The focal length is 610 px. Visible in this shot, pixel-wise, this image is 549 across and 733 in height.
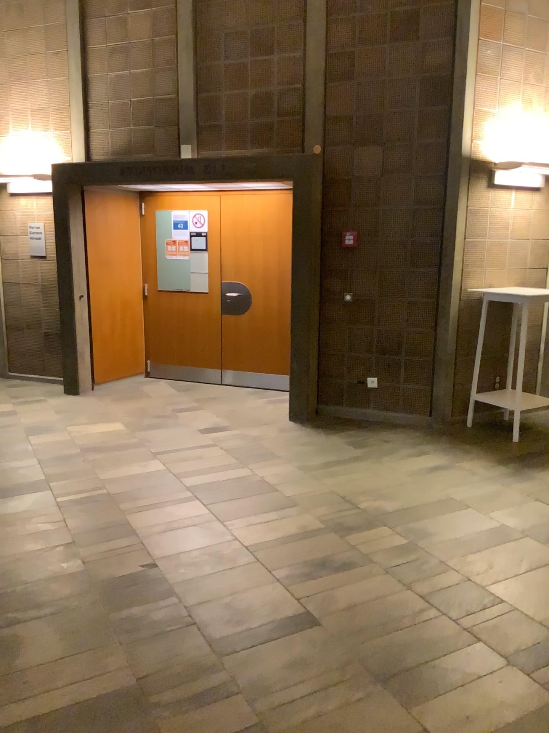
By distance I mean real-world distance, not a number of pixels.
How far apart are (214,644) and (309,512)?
1.27 meters

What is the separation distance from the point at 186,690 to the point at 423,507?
6.36ft

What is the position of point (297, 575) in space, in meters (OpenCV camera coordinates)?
(0.11, 1.01, 2.83)

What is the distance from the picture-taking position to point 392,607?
102 inches

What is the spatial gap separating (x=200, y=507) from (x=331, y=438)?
5.31 feet

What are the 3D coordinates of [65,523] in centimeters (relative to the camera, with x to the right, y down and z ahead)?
(-113, 90, 331)

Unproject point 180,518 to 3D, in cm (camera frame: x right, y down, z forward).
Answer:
(-52, 89, 339)

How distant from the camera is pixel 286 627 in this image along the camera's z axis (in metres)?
2.44

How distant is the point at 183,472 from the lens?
4078 millimetres

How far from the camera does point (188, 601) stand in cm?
260

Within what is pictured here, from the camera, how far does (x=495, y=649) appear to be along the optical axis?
7.62 feet

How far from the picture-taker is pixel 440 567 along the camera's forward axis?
9.57 ft

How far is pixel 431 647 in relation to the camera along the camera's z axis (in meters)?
2.34

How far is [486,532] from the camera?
329 cm

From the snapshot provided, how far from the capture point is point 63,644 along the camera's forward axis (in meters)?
2.32

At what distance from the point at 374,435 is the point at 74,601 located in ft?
9.59
